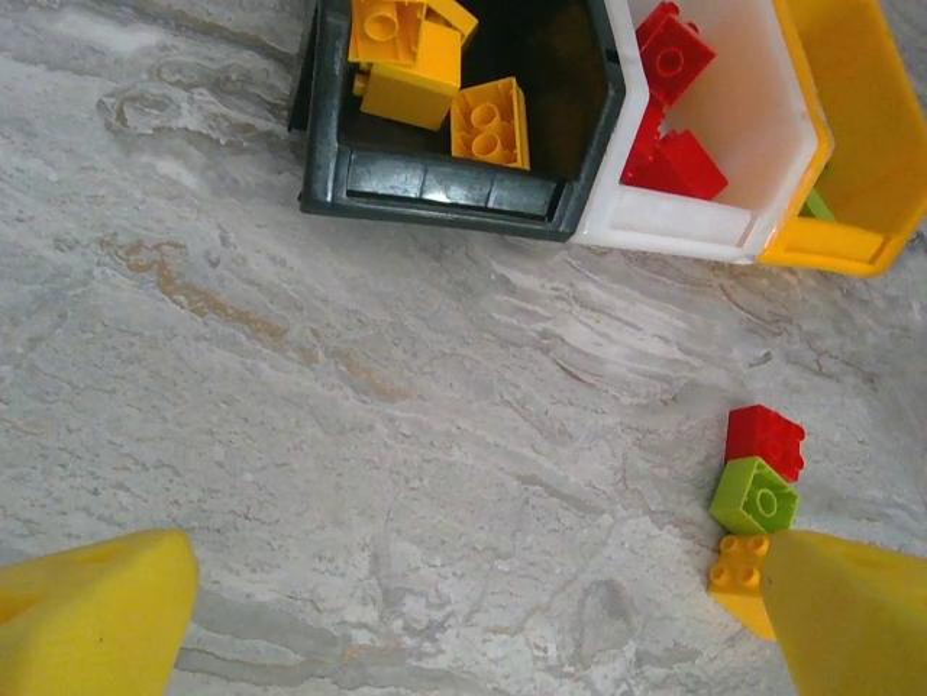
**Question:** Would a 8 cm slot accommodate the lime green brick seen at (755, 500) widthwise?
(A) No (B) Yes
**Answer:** B

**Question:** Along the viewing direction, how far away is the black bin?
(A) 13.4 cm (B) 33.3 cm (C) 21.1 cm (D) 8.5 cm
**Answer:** C

